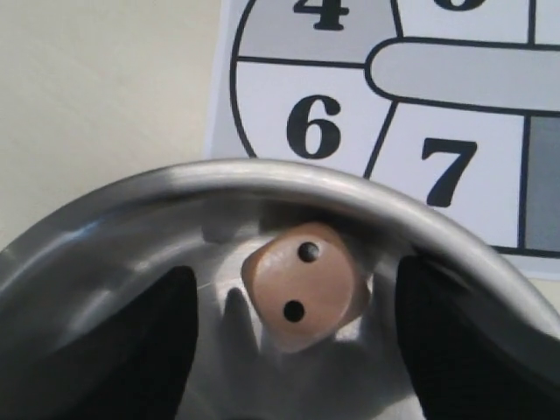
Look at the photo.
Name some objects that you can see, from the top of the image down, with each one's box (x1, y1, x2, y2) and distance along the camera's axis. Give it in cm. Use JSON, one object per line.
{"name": "printed number sheet", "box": [206, 0, 560, 280], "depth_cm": 14.9}
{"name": "metal bowl", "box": [0, 159, 560, 420], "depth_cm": 12.4}

